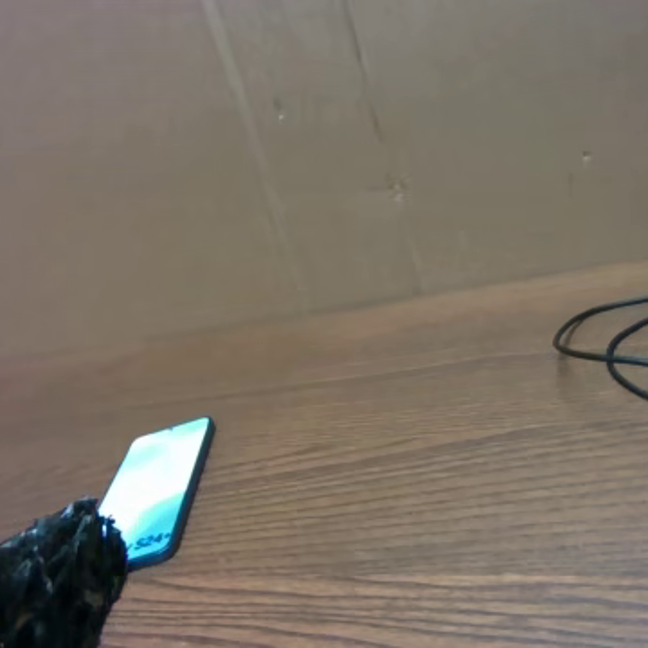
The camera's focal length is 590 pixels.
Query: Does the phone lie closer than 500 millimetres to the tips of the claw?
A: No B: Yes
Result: B
